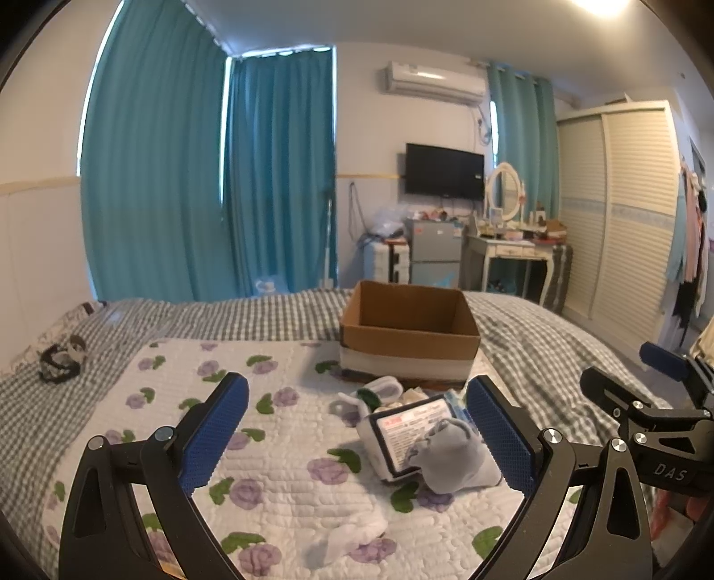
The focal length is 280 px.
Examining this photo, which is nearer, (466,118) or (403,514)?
(403,514)

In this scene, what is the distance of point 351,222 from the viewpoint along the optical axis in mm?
2192

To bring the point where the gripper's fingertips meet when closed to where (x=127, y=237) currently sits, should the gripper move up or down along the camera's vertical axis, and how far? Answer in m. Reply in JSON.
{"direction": "up", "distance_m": 0.312}

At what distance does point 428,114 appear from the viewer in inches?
74.54

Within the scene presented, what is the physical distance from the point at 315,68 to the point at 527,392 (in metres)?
2.631

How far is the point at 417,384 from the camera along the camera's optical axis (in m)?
0.429

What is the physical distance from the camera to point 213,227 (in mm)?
1810

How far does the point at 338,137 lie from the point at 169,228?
4.848ft

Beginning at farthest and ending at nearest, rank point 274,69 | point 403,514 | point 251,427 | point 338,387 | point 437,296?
1. point 274,69
2. point 437,296
3. point 338,387
4. point 251,427
5. point 403,514

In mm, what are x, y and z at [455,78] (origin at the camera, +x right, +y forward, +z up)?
(858, 1641, 1859)

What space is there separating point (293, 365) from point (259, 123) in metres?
2.232

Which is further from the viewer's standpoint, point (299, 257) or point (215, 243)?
point (299, 257)

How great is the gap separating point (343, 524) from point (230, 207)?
7.562 ft

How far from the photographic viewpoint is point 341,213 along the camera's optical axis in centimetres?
216.8

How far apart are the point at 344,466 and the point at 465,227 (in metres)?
2.301

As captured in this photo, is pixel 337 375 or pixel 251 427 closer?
pixel 251 427

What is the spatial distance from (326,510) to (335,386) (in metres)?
0.222

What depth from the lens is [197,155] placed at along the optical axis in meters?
1.441

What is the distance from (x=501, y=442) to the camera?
0.077 meters

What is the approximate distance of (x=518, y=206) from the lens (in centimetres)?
208.1

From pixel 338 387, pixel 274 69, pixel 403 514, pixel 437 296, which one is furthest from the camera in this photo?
pixel 274 69

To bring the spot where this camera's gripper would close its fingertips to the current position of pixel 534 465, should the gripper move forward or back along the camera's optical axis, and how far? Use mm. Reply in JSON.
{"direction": "back", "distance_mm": 74}

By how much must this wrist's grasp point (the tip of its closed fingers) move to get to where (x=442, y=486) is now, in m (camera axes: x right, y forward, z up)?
(0.093, 0.098, -0.160)

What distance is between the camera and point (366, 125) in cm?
193.0

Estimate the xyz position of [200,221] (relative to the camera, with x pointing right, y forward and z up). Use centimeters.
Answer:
(-102.4, 158.6, 52.2)

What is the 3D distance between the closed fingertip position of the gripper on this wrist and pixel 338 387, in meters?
0.324

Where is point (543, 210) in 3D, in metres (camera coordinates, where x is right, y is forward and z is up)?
(1.846, 2.106, 0.867)
